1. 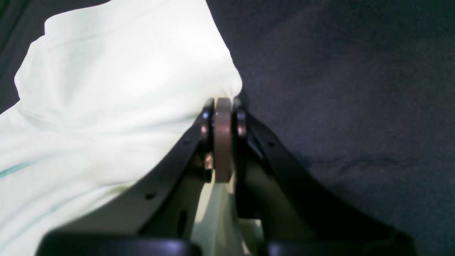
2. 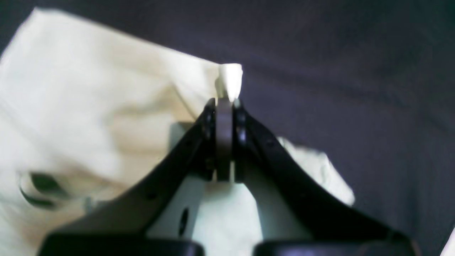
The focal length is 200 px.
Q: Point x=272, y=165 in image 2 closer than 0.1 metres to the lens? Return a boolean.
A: true
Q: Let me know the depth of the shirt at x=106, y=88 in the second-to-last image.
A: 0.148 metres
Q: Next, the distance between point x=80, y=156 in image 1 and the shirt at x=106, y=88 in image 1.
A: 0.058 metres
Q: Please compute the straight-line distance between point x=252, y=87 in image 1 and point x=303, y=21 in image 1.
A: 0.061 metres
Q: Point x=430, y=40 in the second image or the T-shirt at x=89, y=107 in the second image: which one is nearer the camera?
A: the T-shirt at x=89, y=107 in the second image
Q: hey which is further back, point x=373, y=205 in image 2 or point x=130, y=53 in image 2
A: point x=373, y=205 in image 2
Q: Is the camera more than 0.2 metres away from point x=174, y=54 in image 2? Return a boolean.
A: false
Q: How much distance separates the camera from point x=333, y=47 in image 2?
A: 0.153 metres
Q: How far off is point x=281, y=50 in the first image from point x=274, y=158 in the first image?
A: 0.103 metres
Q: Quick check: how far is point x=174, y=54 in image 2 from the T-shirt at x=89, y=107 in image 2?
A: 0.071 metres
